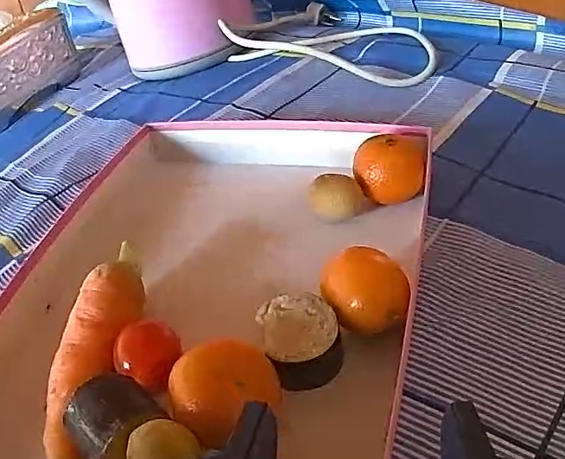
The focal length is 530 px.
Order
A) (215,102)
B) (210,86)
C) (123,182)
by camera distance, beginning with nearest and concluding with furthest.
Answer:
(123,182) < (215,102) < (210,86)

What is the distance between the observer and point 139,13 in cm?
48.5

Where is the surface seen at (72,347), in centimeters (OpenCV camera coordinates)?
(-8.8, 4.7, 20.5)

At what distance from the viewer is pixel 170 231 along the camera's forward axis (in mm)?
298

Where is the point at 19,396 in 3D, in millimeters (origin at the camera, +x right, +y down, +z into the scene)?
(-126, 74, 220)

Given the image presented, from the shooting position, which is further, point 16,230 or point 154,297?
point 16,230

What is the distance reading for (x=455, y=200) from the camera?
282mm

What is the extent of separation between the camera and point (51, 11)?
0.573 meters

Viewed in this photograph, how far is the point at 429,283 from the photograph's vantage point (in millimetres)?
237

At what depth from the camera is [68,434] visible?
179 millimetres

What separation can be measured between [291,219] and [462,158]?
116mm

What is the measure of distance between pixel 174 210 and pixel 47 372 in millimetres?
123

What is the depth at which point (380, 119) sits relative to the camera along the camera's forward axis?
14.36 inches

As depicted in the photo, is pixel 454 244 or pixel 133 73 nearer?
pixel 454 244

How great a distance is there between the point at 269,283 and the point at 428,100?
0.206 m

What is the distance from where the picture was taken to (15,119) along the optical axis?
0.552 m

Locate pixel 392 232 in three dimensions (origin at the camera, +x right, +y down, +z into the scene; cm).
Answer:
(5.5, 0.1, 26.5)

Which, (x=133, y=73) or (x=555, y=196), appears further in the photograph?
(x=133, y=73)

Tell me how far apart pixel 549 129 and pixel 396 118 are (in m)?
0.108

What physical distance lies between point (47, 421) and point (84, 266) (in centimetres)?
11.2

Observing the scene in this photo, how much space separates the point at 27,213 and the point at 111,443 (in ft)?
0.806

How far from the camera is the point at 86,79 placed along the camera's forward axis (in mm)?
588

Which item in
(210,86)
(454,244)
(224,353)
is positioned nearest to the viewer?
(224,353)
